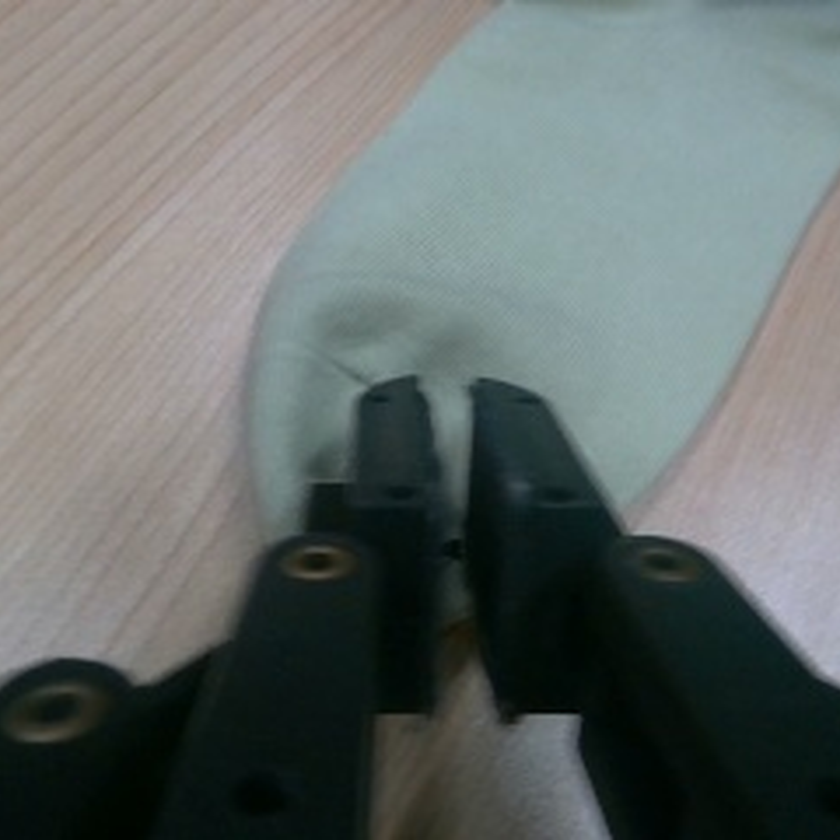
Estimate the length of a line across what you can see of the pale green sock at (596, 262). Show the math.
True size ≈ 7.8 cm
Endpoints: (398, 119), (733, 361)
Apparent size = √((733 - 398)² + (361 - 119)²) = 413 px
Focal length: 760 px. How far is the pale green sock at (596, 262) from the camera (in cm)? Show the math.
Distance from the camera = focal length × true size / apparent size = 760 × 7.8 / 413 = 14.4 cm
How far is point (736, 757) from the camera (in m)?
0.049
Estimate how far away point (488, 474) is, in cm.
8.3
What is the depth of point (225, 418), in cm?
12.0
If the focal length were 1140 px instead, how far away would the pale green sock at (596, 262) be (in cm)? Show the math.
Distance from the camera = focal length × true size / apparent size = 1140 × 7.8 / 413 = 21.5 cm
